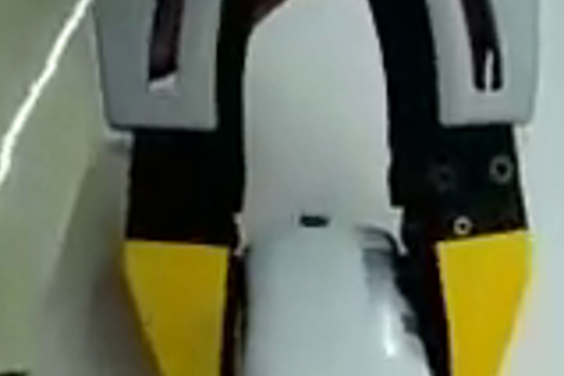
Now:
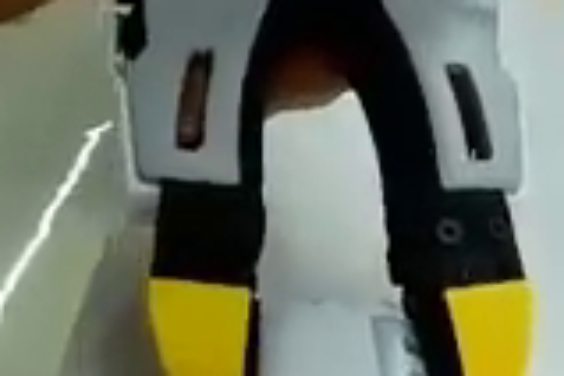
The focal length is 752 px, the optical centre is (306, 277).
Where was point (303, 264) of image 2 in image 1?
[301, 167]
